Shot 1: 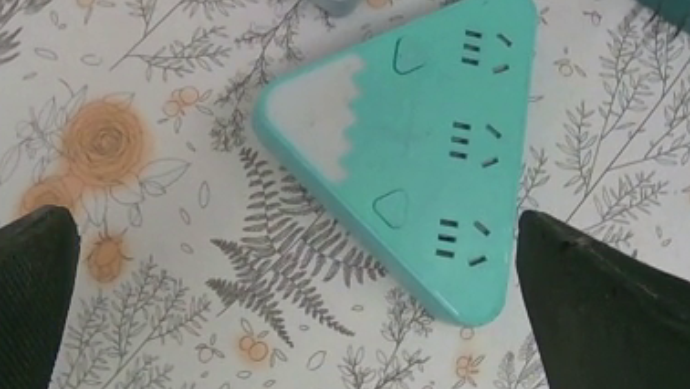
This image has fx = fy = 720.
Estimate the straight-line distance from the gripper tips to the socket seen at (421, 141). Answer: 16.6 centimeters
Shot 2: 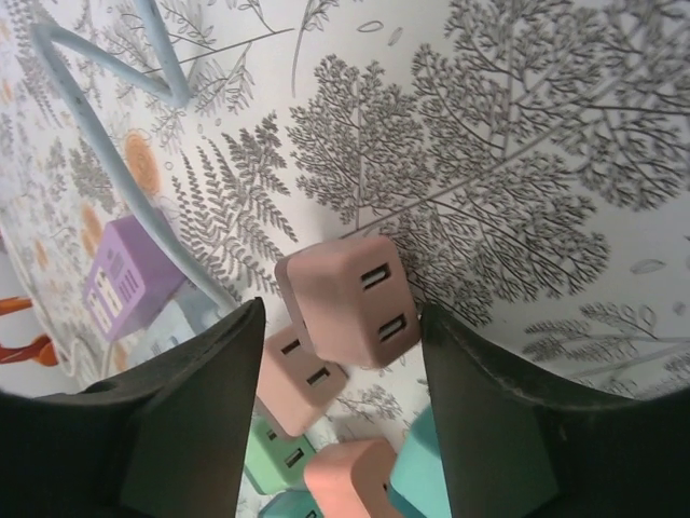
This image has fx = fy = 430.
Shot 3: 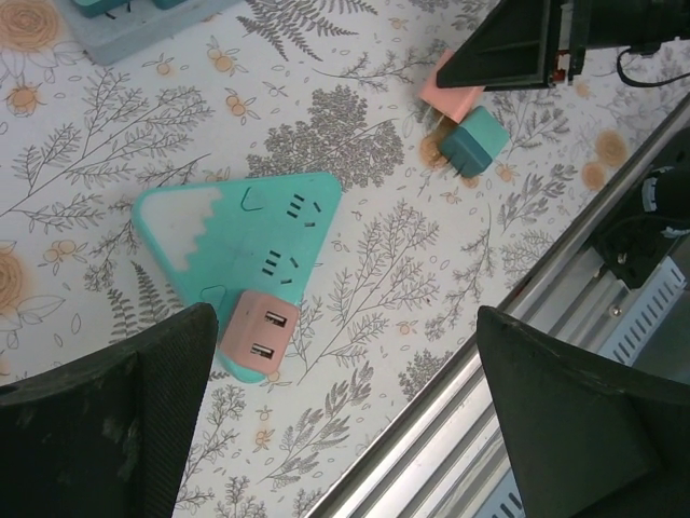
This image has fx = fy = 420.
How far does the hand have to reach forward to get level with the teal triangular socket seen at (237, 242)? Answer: 9.7 centimeters
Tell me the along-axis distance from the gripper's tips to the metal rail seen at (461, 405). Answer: 5.0 centimeters
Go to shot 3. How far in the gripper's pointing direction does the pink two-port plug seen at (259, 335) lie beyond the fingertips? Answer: 3.0 centimeters
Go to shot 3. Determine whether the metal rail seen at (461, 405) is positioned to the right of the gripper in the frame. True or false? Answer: true
